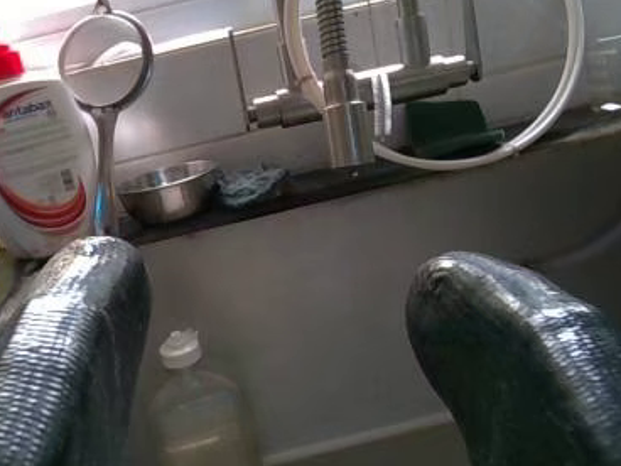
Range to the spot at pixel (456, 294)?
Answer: About 3.6 in.
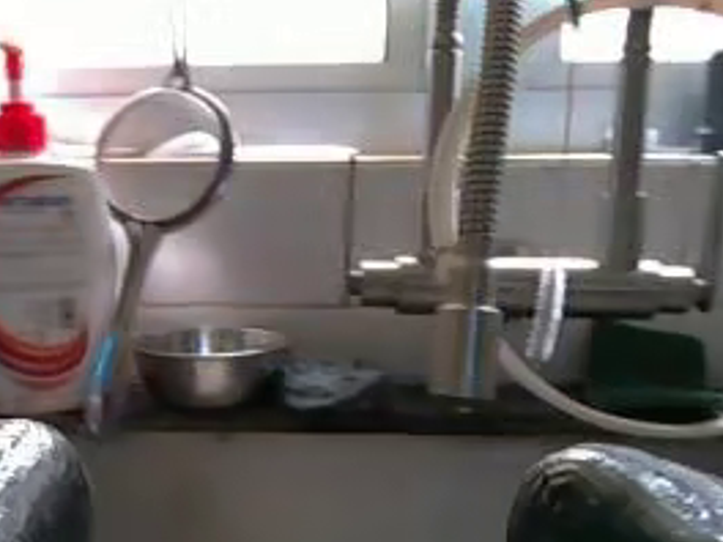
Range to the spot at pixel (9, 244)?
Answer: About 21.8 in.
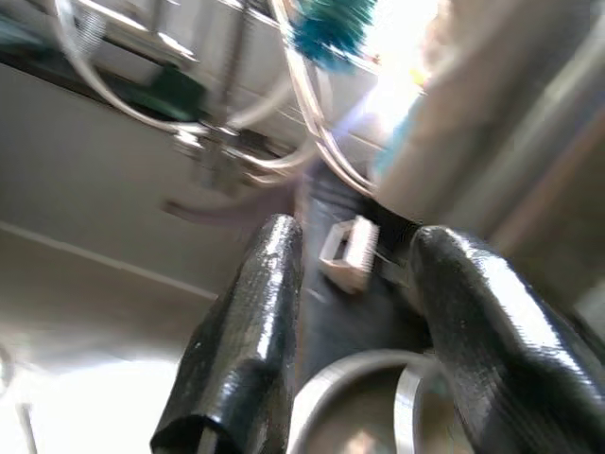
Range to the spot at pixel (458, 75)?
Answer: About 11.6 in.
